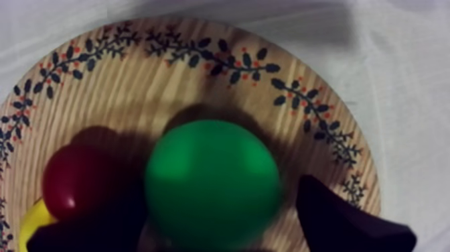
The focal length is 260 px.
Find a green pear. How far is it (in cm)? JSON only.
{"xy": [213, 181], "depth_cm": 10.0}
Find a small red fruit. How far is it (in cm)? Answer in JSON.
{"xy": [73, 181], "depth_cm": 10.1}
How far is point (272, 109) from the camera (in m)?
0.139
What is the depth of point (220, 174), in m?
0.101
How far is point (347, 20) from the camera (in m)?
0.140
